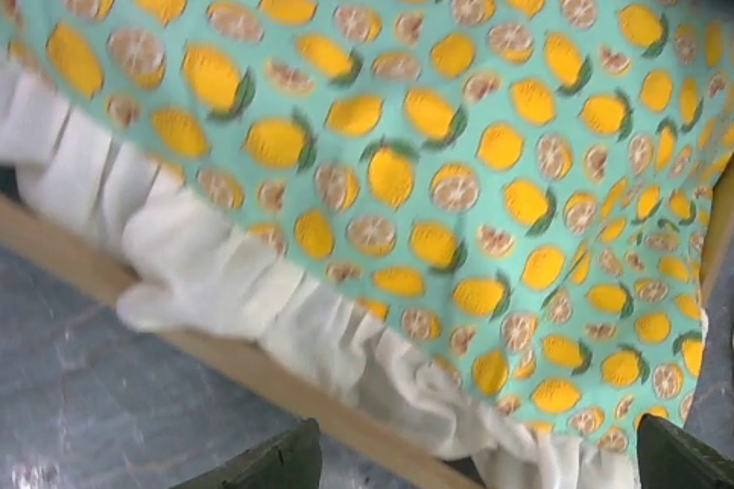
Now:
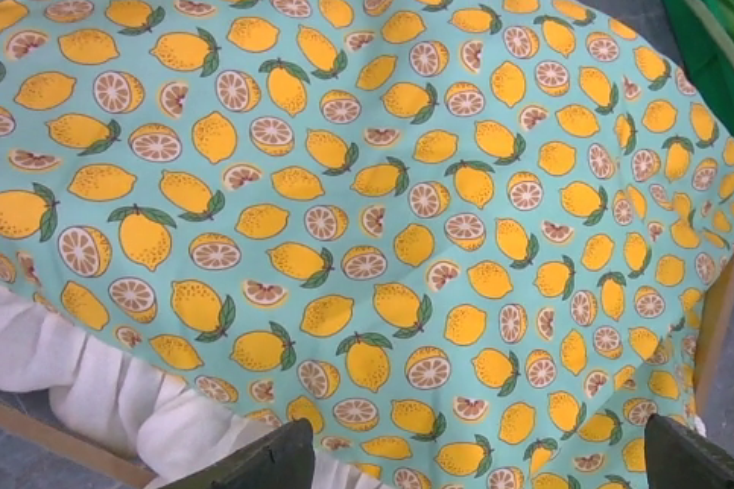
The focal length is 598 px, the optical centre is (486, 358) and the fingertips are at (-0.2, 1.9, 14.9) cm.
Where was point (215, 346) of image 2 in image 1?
[226, 132]
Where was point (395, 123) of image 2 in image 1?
out of view
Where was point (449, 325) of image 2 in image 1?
[483, 144]
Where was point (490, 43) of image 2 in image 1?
out of view
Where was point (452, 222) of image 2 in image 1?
[496, 31]
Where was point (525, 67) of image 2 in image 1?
out of view
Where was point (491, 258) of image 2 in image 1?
[538, 76]
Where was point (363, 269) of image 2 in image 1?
[396, 71]
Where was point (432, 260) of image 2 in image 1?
[471, 71]
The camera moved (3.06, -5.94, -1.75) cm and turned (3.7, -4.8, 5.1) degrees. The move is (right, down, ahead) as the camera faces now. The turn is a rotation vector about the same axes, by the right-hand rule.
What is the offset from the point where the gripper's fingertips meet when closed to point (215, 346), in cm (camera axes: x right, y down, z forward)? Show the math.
In image 1: (226, 132)
Lens distortion: small
Without the rotation = (226, 132) rotated by (-3.7, 4.8, -5.1) degrees = (272, 202)
Parallax in y = 202 - 346 = -144 px
Pixels from centre = 202 - 358 = -156 px
Depth = (focal length * move down - pixels from centre * move ahead) / parallax = (598 * (-5.94) - (-156) * (-1.75)) / (-144) = (-3552.12 - 273) / (-144) = -3825.12 / (-144) = 26.6 cm
Right of the camera = (x - centre x) * depth / focal length = (215 - 486) * 26.6 / 598 = -12.1 cm
Down from the camera = (y - centre y) * depth / focal length = (346 - 358) * 26.6 / 598 = -0.5 cm
Offset = (right, down, depth) - fingertips = (-12.1, -0.5, 26.6) - (-0.2, 1.9, 14.9) = (-11.9, -2.4, 11.7) cm
If I closed now, would that point be between the fingertips? no
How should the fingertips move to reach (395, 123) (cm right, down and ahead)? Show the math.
In image 1: out of view, so can't triangulate
Depth: about 30.7 cm
Right of the camera = (x - centre x) * depth / focal length = (395 - 486) * 30.7 / 598 = -4.7 cm
Down from the camera = (y - centre y) * depth / focal length = (123 - 358) * 30.7 / 598 = -12.1 cm
Offset = (right, down, depth) - fingertips = (-4.7, -12.1, 30.7) - (-0.2, 1.9, 14.9) = (-4.5, -14.0, 15.8) cm
If I closed now, would that point be between the fingertips? no
